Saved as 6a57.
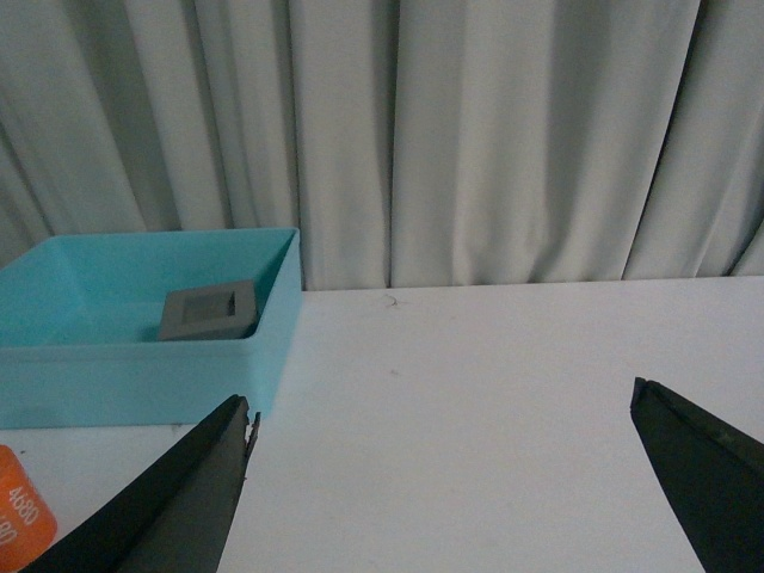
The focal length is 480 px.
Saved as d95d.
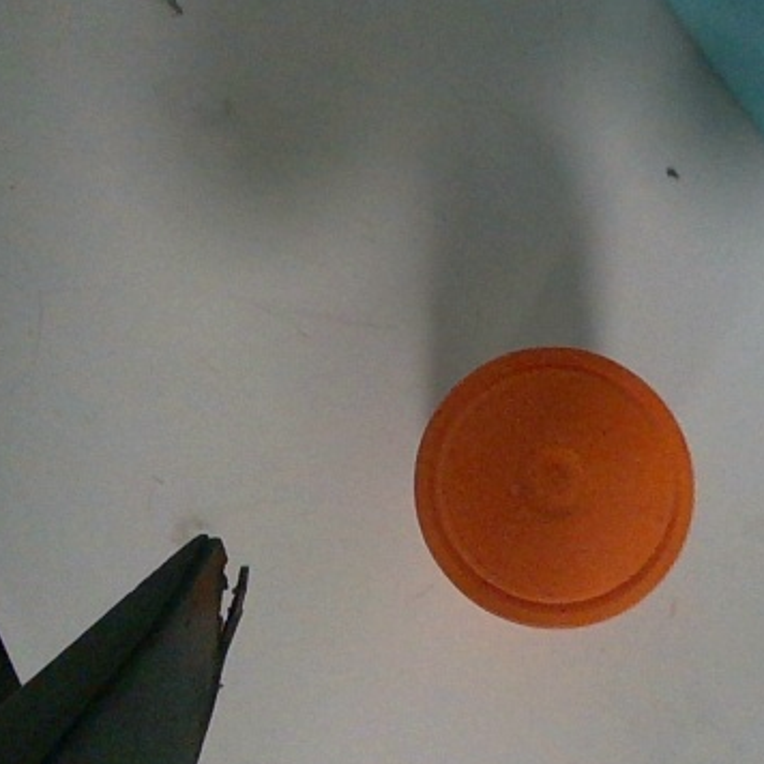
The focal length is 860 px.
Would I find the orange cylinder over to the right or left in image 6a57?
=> left
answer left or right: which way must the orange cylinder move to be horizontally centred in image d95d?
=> left
